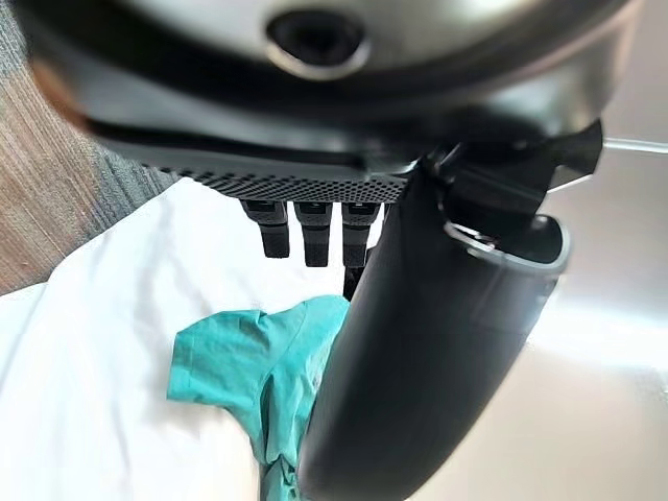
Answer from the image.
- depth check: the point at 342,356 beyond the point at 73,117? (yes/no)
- Yes
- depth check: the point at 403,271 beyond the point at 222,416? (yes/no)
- No
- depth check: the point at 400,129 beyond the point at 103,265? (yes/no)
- No
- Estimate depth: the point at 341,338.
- 78 millimetres
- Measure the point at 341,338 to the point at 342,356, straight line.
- 4 millimetres
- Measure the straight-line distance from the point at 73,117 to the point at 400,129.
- 54 millimetres
